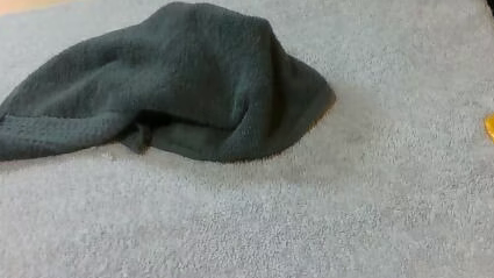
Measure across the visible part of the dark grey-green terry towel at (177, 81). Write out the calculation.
Physical size ≈ 22.1 cm
Opposite edges: (22, 82), (325, 81)
Size in the image = √((325 − 22)² + (82 − 81)²) = 303 px
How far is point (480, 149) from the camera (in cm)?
44.5
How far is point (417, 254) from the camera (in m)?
0.394
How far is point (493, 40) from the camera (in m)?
0.510
